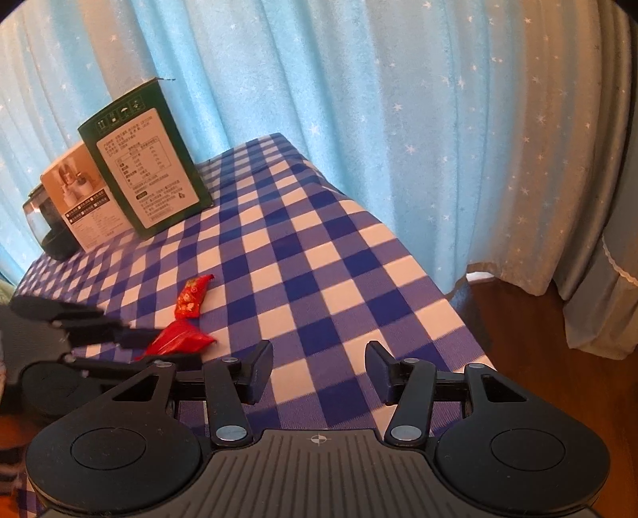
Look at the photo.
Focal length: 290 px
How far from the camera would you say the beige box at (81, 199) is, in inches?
15.1 inches.

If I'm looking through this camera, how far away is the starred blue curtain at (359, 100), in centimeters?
58.0 centimeters.

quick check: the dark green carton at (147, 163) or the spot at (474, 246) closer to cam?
The dark green carton at (147, 163).

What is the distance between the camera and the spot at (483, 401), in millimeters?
64 millimeters.

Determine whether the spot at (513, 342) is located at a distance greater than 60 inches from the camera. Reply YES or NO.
NO.

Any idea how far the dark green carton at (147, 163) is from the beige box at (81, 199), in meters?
0.193 meters.

